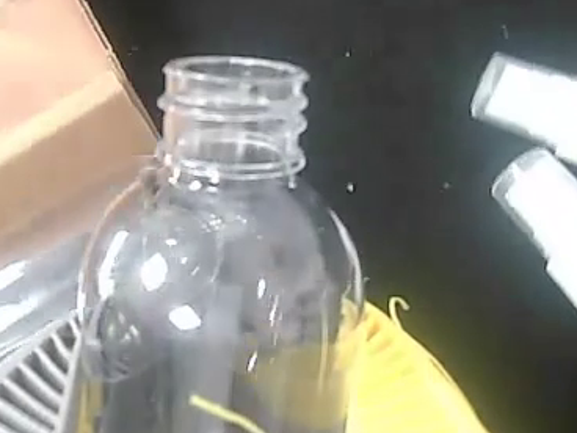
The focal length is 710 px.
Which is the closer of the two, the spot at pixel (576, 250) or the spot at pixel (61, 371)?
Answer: The spot at pixel (61, 371)
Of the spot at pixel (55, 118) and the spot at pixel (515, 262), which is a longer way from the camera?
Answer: The spot at pixel (515, 262)
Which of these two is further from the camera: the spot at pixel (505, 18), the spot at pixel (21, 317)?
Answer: The spot at pixel (505, 18)
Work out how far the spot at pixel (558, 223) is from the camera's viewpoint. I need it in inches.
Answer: 7.9 in
